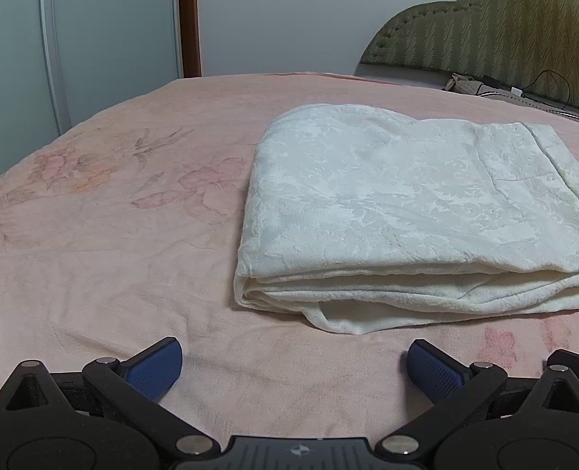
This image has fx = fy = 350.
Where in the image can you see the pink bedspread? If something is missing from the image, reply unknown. [67, 251]
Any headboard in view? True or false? true
